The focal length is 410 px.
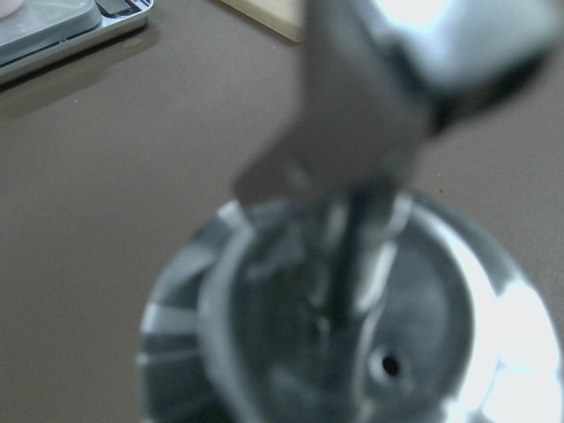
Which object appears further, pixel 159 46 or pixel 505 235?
pixel 159 46

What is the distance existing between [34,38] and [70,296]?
24.2 cm

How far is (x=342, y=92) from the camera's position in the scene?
0.428 ft

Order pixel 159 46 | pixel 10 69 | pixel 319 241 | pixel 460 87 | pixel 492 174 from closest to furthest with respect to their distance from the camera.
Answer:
pixel 460 87 → pixel 319 241 → pixel 492 174 → pixel 10 69 → pixel 159 46

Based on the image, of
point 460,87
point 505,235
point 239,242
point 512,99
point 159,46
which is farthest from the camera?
point 159,46

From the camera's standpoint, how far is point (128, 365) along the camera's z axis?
0.693 feet

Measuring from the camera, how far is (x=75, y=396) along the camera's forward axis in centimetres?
20.4

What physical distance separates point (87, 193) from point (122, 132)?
6.1 cm

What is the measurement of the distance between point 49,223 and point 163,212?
75 mm

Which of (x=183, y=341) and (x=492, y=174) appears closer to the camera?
(x=183, y=341)

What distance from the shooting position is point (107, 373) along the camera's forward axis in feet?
0.689

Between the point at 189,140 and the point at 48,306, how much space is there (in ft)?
0.481

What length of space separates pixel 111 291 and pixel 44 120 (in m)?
0.180

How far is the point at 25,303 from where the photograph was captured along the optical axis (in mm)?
236

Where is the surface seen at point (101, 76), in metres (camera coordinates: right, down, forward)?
(-0.162, -0.120, 0.364)

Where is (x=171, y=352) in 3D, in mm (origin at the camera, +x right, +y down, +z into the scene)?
(-48, 61, 174)

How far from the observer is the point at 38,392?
0.206 metres

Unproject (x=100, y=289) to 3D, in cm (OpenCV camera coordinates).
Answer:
(-10.7, 4.6, 23.9)

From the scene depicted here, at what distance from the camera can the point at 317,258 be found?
0.503ft

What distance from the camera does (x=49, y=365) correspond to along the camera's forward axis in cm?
21.4

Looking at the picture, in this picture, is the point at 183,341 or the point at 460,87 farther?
the point at 183,341

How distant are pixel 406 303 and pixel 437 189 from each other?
133 millimetres

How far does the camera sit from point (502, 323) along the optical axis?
0.177 meters
